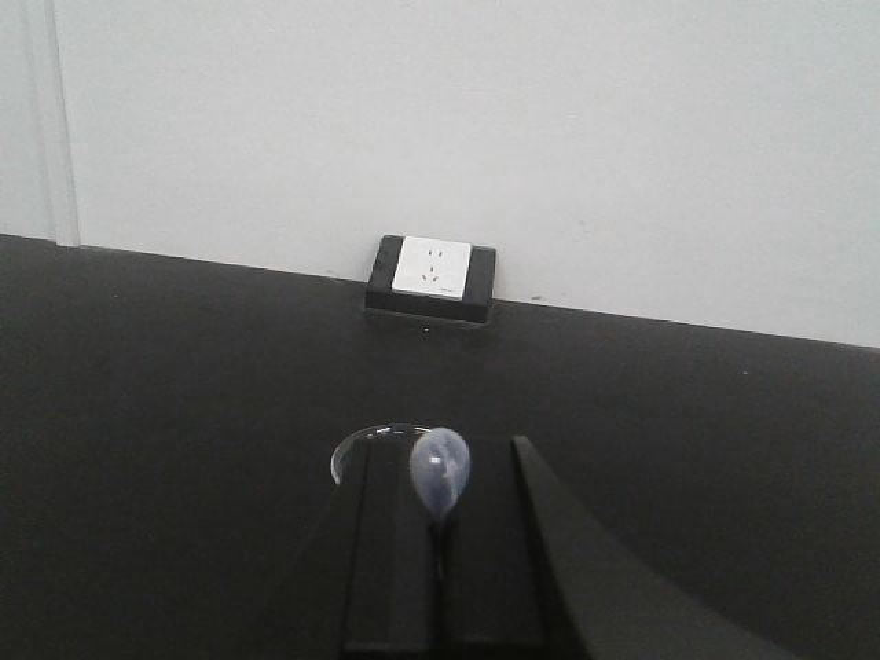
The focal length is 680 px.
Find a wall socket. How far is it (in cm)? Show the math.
Position in the image: (432, 267)
Edge pixels: (397, 263), (467, 272)
Apparent size = sqrt((467 - 397)^2 + (272 - 263)^2) = 71 px
Physical size ≈ 8.4 cm
Depth = focal length * physical size / apparent size = 680 * 8.4 / 71 = 80.5 cm
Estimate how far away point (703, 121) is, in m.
0.75
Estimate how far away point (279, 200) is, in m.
0.85
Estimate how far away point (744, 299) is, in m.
0.81
